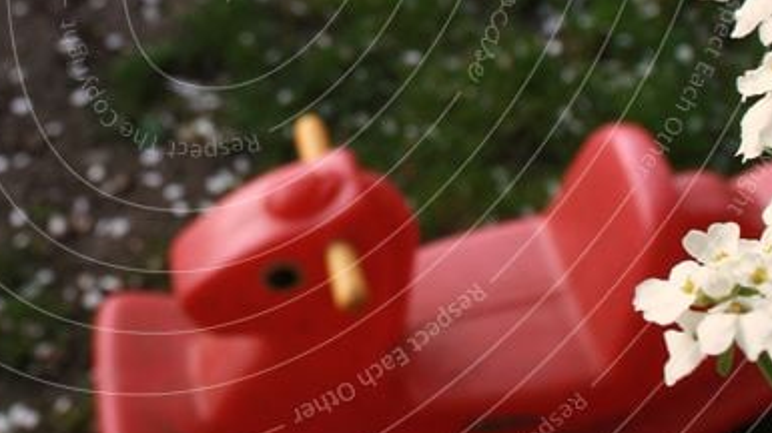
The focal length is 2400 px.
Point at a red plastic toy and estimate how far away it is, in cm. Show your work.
Location: (414, 341)
Edge pixels: (101, 389), (756, 233)
Apparent size = √((756 - 101)² + (389 - 233)²) = 673 px
True size ≈ 68.0 cm
Depth = focal length × true size / apparent size = 2400 × 68.0 / 673 = 242.5 cm
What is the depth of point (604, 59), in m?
2.999
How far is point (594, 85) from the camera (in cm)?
296.0
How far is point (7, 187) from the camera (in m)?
3.097
